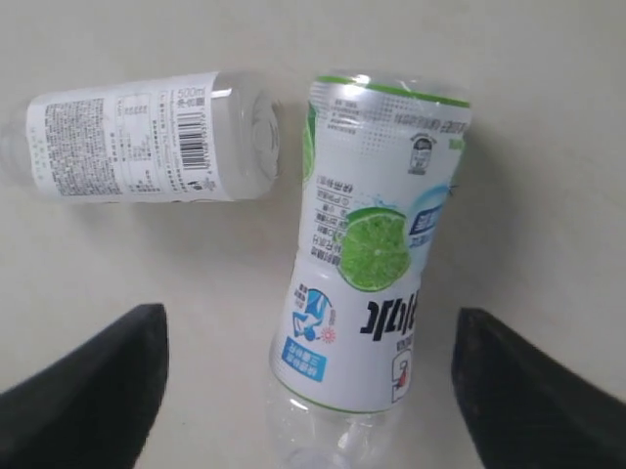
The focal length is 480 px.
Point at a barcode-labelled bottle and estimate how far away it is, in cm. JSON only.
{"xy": [148, 137], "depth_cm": 22.2}
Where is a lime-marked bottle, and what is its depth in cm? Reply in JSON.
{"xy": [377, 254], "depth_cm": 19.5}
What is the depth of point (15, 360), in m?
0.376
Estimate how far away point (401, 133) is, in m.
0.180
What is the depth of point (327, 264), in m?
0.202
